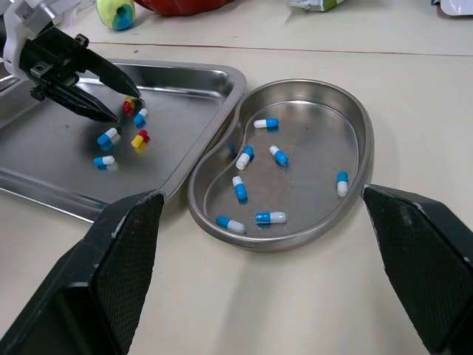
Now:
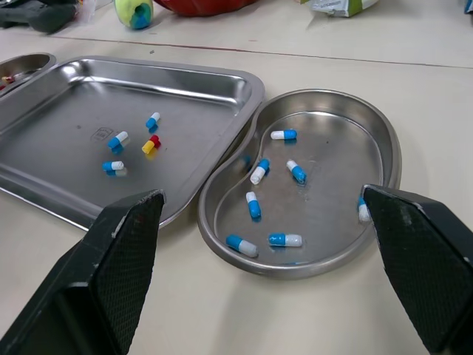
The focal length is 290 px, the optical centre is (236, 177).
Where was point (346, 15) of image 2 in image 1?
[322, 9]
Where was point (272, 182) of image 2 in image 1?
[256, 166]
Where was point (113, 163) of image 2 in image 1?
[104, 158]
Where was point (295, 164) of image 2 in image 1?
[277, 149]
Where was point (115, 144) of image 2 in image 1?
[105, 140]
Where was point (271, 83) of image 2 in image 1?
[252, 76]
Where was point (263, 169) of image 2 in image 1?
[248, 155]
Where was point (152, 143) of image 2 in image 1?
[141, 138]
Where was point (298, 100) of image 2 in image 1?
[278, 90]
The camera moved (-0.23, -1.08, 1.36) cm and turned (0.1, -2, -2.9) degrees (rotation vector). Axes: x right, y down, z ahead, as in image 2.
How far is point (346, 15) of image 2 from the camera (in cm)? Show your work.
Match in image 1: (322, 9)
Lens distortion: small
With the camera's turn undone = (322, 9) rotated by (-0.1, 2, 2.9) degrees = (342, 13)
Parallax in x = 342 - 346 = -4 px, too small to triangulate
Depth ≈ 39.4 cm
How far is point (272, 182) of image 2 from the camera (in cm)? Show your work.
Match in image 1: (256, 166)
Lens distortion: small
With the camera's turn undone = (256, 166) rotated by (-0.1, 2, 2.9) degrees = (267, 168)
Parallax in y = 168 - 182 = -14 px
Pixels from centre = 168 - 177 = -9 px
Depth = (focal length * move down - pixels from centre * move ahead) / parallax = (290 * (-1.08) - (-9) * 1.36) / (-14) = (-313.2 - (-12.24)) / (-14) = -300.96 / (-14) = 21.5 cm
